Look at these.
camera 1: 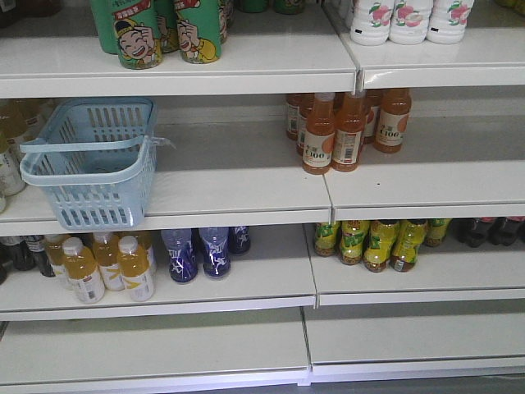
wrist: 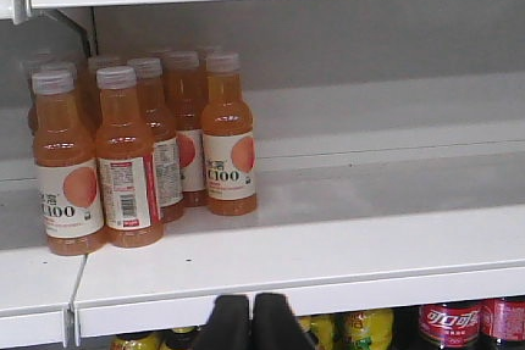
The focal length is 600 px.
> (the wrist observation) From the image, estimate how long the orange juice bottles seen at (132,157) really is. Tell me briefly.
Around 19.9 cm, longest side.
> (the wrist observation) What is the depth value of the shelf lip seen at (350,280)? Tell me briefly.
It's roughly 60.1 cm from the lens.
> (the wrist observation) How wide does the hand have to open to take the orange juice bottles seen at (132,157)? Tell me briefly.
Somewhere near 5.9 cm.
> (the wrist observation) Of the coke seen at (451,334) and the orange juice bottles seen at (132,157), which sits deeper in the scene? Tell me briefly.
The more distant is the coke.
